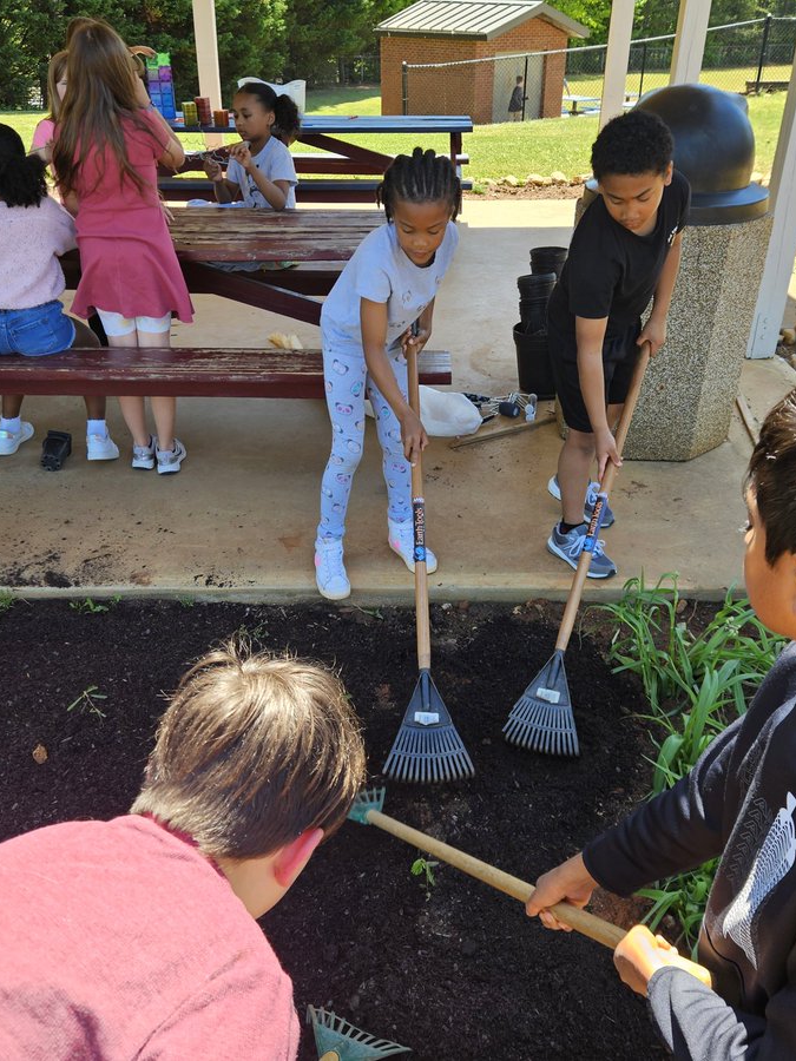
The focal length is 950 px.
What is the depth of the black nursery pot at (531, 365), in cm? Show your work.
Endpoints: (528, 329), (538, 397)
Physical size ≈ 31.1 cm
Apparent size = √((538 - 528)² + (397 - 329)²) = 69 px
Depth = focal length · physical size / apparent size = 950 · 31.1 / 69 = 428.2 cm
